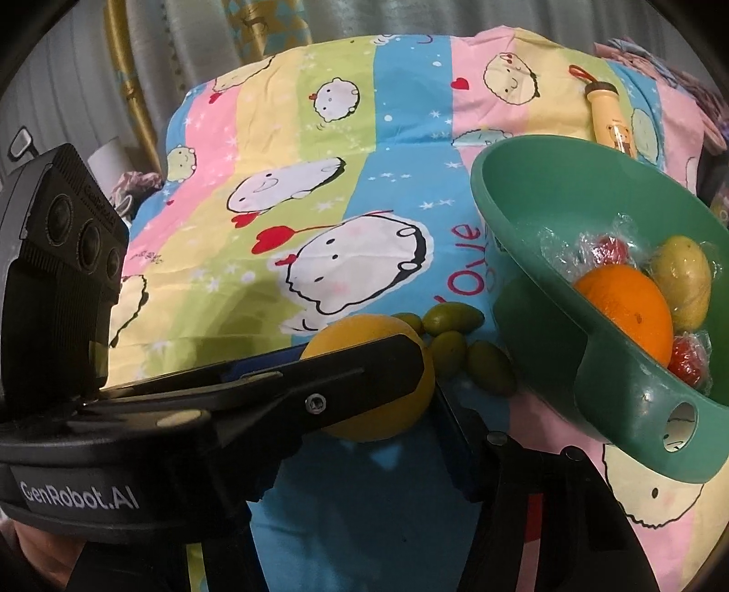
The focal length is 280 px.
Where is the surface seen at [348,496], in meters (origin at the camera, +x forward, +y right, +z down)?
(0.100, -0.006, 0.077)

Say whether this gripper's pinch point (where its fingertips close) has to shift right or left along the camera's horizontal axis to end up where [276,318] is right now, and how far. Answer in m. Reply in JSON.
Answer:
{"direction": "left", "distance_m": 0.056}

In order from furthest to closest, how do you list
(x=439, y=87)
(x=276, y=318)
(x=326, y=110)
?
1. (x=326, y=110)
2. (x=439, y=87)
3. (x=276, y=318)

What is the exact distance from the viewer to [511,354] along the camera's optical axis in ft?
0.379

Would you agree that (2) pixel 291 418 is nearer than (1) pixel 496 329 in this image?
Yes

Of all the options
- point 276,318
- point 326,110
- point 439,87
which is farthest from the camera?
point 326,110

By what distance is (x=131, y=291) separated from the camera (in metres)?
0.244

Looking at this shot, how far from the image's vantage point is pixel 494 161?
0.124 metres

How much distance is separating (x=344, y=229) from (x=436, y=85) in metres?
0.305

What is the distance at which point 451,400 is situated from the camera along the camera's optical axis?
0.098 metres

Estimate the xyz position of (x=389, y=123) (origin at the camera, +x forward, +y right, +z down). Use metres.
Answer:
(0.361, 0.043, -0.289)

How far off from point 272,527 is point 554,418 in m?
0.137

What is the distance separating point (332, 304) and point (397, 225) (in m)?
0.091

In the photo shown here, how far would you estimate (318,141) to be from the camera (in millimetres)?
390

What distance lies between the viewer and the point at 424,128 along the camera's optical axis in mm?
355

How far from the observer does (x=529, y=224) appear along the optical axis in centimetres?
15.8

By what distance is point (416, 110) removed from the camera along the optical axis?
340 mm

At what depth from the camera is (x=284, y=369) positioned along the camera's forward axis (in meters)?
0.068

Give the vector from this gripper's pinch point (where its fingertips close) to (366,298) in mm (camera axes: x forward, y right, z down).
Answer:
(42, 1, -44)

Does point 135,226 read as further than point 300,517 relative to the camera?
Yes

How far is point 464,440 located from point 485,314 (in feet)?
0.288

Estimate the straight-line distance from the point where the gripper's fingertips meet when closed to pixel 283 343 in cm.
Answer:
5.9

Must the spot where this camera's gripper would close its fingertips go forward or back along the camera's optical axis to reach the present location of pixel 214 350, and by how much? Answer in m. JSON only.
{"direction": "forward", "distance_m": 0.036}

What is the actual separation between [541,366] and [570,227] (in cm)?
14.1

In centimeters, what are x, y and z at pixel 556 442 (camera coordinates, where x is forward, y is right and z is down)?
(9.3, 8.7, 5.9)

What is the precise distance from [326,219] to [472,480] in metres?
0.230

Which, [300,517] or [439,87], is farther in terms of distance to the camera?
[439,87]
